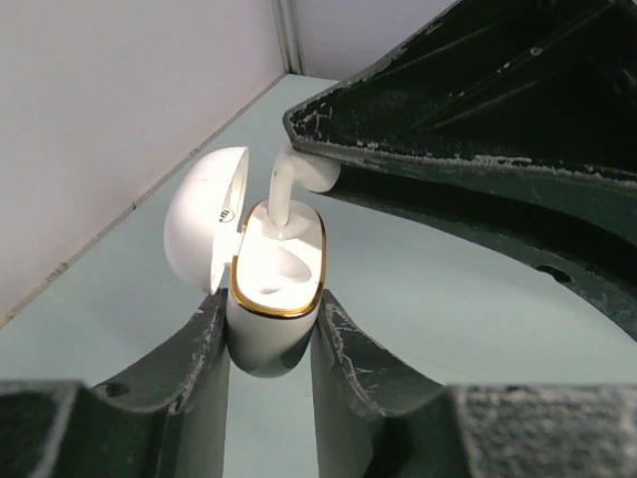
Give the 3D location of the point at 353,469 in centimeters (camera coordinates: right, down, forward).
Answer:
(0.4, 3.0, 6.2)

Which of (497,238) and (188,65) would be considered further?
(188,65)

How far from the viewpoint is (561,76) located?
0.389 feet

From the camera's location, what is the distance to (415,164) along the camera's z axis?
0.388ft

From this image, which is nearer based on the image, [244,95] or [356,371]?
[356,371]

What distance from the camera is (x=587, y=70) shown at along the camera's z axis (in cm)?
11.8

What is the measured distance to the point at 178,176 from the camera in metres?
0.69

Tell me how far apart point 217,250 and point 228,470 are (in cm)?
34.6

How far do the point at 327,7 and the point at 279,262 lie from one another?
79.3 centimetres

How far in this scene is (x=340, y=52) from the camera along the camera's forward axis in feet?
2.79

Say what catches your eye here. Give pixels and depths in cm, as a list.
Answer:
- white earbud (280,191): 12.9 cm
- open charging case (275,279): 11.4 cm

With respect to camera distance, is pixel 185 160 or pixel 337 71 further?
pixel 337 71

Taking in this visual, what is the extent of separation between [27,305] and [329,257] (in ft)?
1.21

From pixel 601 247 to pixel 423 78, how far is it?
6.1 centimetres

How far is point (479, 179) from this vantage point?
114 millimetres

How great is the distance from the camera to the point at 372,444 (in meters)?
0.05

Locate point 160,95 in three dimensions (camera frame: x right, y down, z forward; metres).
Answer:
(-0.227, -0.205, 0.666)

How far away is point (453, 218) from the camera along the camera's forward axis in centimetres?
13.4
